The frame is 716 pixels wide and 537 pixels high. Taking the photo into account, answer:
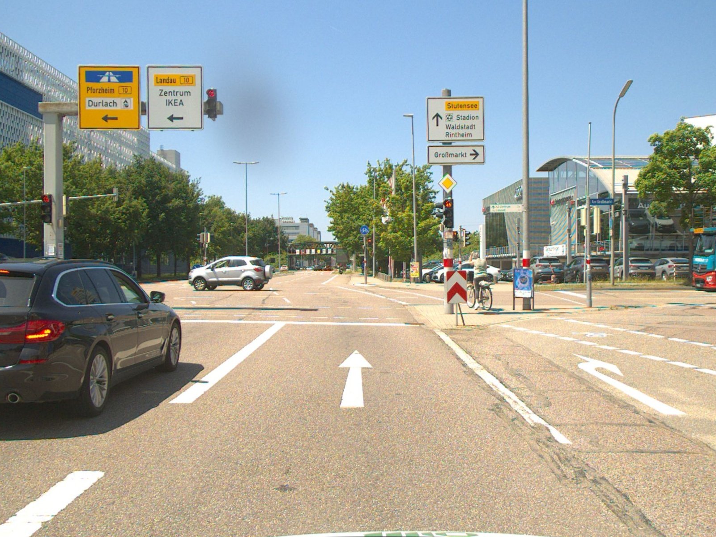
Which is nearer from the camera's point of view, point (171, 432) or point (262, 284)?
point (171, 432)

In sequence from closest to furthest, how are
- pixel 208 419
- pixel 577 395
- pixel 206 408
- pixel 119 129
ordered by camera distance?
pixel 208 419 → pixel 206 408 → pixel 577 395 → pixel 119 129

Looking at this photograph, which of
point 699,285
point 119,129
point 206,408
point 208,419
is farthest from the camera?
point 699,285

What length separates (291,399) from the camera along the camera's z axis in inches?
321

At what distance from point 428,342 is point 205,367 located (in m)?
5.08

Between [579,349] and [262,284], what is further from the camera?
[262,284]

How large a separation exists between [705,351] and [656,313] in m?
8.24

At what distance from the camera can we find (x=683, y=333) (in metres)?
16.0

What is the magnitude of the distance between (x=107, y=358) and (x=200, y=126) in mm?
14928

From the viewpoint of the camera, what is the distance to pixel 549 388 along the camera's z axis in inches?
362

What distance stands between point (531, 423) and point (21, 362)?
461cm

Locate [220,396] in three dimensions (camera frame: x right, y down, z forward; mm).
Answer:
(-1560, 1391, 8286)

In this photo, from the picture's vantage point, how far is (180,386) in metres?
8.98

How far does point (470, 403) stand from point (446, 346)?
5310mm

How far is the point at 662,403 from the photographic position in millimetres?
8253

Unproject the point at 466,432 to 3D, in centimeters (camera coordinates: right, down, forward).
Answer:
(100, 144, 666)

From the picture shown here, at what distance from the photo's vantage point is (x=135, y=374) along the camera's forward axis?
8.44 m

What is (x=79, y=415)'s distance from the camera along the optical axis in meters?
6.63

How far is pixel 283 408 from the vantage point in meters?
7.74

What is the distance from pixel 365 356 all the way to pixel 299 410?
14.3ft

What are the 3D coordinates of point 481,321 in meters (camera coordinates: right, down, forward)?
(3.21, 1.31, 18.71)

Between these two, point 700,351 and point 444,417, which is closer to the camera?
point 444,417

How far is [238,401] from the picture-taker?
26.2 feet
